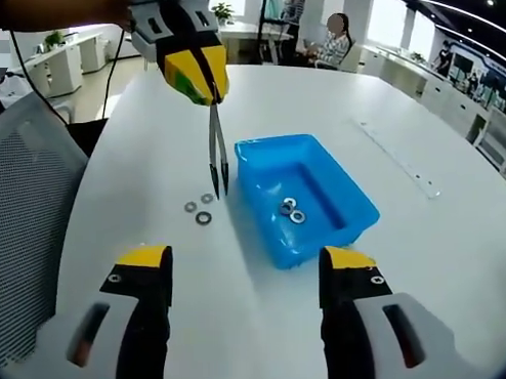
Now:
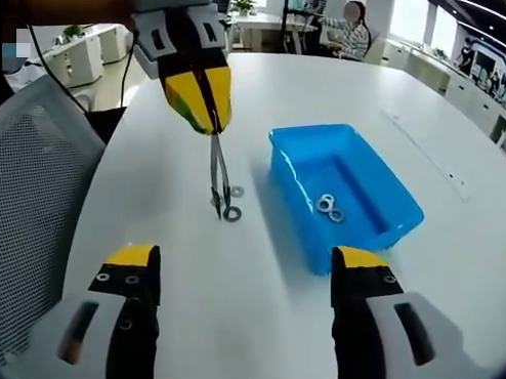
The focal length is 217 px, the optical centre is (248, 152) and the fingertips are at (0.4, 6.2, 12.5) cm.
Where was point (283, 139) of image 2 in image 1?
[248, 151]
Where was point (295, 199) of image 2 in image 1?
[259, 203]
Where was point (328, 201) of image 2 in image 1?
[290, 204]
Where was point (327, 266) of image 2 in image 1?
[287, 262]
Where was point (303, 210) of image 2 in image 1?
[267, 213]
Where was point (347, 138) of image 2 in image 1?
[309, 147]
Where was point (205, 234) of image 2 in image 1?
[181, 237]
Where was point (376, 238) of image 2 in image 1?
[334, 235]
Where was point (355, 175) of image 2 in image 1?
[316, 180]
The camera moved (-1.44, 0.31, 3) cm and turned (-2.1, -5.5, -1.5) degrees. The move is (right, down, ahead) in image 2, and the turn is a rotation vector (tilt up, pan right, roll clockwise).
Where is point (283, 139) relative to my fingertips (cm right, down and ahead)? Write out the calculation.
Match in image 1: (248, 151)
Lens distortion: small
With the camera's turn undone = (248, 151) rotated by (2.1, 5.5, 1.5) degrees = (269, 143)
Shift in x = 269 - 283 = -14 px
Pixels from centre = 269 - 248 = 21 px
Depth = (focal length × move right - pixels from centre × move ahead) / shift = (217 × (-1.44) - 21 × 3) / (-14) = (-312.48 - 63) / (-14) = -375.48 / (-14) = 26.8 cm
Right of the camera = (x - centre x) × depth / focal length = (283 - 248) × 26.8 / 217 = 4.3 cm
Down from the camera = (y - centre y) × depth / focal length = (139 - 152) × 26.8 / 217 = -1.6 cm
From the fingertips = (right, down, depth) - fingertips = (4.3, -1.6, 26.8) - (0.4, 6.2, 12.5) = (3.9, -7.8, 14.3) cm
Between the fingers? no
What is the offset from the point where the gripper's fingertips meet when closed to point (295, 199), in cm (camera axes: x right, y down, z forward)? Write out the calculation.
Match in image 1: (259, 203)
Lens distortion: too large to triangulate
Estimated depth ≈ 20.7 cm
Right of the camera ≈ 4.7 cm
Down from the camera ≈ 4.7 cm
From the fingertips = (right, down, depth) - fingertips = (4.7, 4.7, 20.7) - (0.4, 6.2, 12.5) = (4.3, -1.5, 8.2) cm
Between the fingers? no
